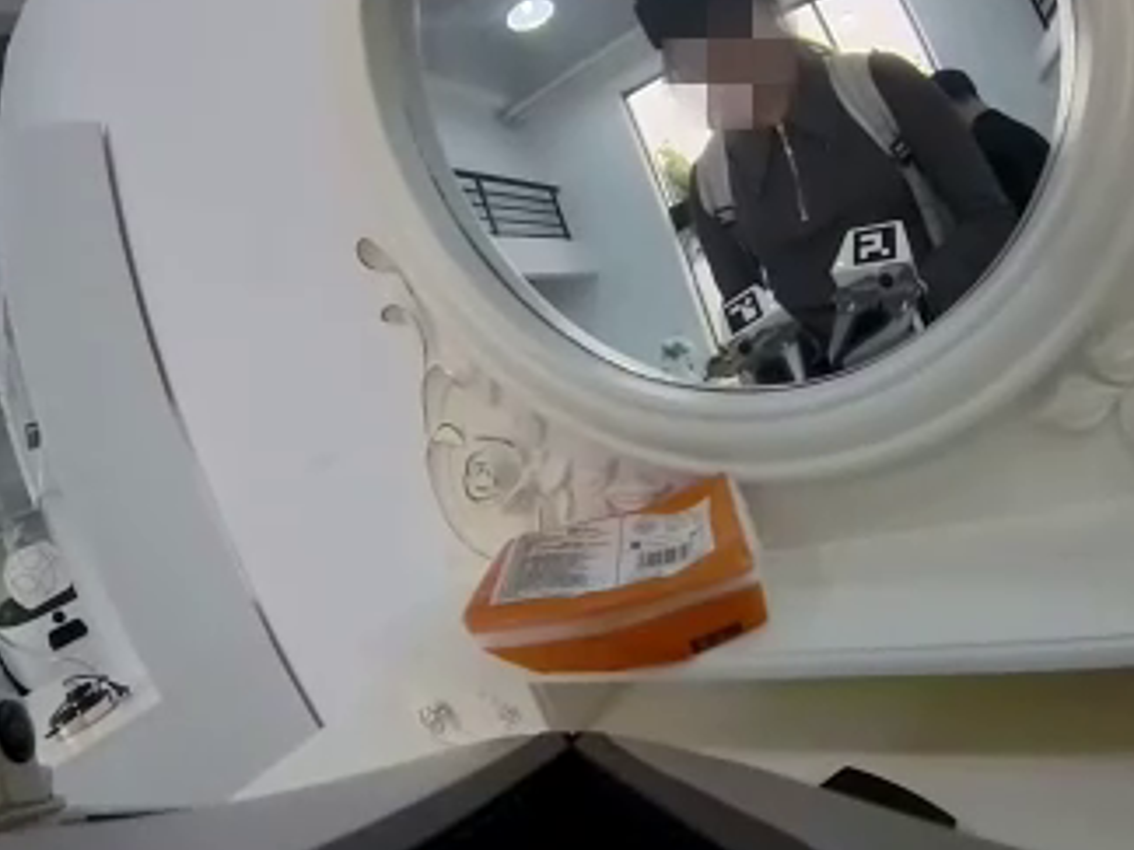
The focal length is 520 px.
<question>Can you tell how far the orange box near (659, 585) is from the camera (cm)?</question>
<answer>24.4 cm.</answer>
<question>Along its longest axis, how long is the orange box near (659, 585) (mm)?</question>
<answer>147 mm.</answer>
